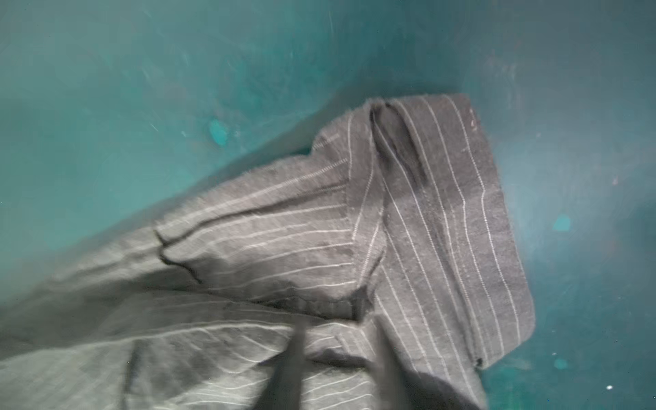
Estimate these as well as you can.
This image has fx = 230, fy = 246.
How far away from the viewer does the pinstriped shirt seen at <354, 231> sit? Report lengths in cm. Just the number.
13.9
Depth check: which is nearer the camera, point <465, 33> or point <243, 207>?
point <465, 33>
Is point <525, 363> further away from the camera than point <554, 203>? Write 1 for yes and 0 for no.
1
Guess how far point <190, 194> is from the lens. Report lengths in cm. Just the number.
16.8
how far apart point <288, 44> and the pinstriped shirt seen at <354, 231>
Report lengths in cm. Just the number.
10.4
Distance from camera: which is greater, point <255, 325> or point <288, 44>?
point <255, 325>
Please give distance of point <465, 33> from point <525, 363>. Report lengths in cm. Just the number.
20.3
